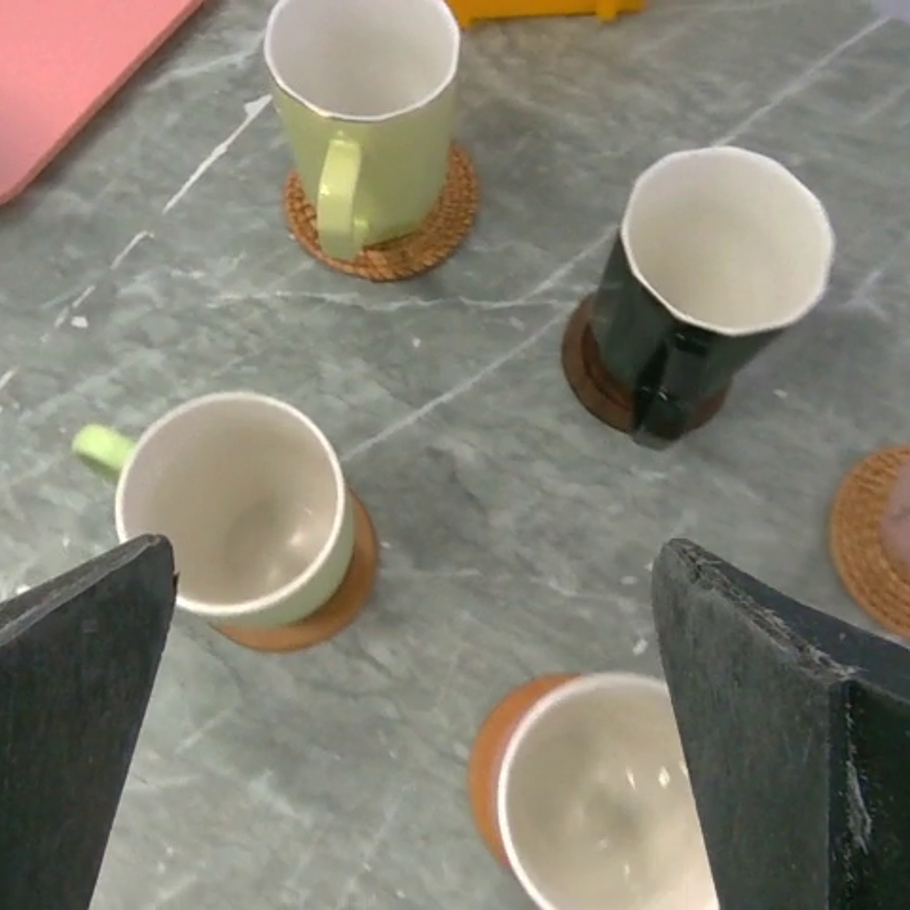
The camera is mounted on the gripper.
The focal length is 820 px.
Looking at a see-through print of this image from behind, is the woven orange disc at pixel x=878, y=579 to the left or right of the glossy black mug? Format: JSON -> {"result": "left"}
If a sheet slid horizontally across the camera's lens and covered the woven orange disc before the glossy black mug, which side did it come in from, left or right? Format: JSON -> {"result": "right"}
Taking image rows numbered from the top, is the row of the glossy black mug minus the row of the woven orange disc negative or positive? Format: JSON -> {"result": "negative"}
